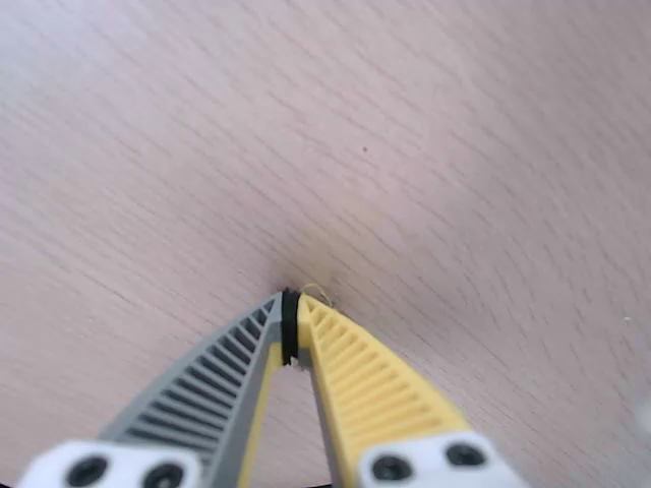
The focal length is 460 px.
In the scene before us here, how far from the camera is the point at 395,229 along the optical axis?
11.0 cm

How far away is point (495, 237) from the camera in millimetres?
112

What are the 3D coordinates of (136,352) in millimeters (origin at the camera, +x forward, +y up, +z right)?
(130, -32, -50)

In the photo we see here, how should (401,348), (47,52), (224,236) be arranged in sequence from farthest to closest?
(401,348)
(224,236)
(47,52)

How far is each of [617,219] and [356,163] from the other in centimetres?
6.5

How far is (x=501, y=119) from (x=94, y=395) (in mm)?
134

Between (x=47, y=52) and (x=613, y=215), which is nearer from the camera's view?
(x=47, y=52)

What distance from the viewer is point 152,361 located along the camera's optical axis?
0.132m

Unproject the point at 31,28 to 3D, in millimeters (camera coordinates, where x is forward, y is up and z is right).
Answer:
(84, 38, -51)

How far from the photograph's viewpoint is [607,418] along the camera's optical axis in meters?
0.154

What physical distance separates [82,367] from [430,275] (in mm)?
100

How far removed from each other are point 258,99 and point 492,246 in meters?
0.066

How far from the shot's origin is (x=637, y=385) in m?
0.145

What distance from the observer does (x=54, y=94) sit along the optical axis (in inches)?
3.55

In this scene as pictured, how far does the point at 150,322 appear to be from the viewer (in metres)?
0.124

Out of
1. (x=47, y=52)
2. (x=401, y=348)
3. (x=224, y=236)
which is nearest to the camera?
(x=47, y=52)

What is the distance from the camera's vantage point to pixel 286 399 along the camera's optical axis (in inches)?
5.61

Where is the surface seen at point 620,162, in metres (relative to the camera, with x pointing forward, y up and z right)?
(0.103, 0.017, 0.068)

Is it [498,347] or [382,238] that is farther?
[498,347]

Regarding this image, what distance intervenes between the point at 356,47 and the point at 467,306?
0.073m

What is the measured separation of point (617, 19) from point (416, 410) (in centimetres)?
8.2

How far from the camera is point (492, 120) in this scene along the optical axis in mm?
96
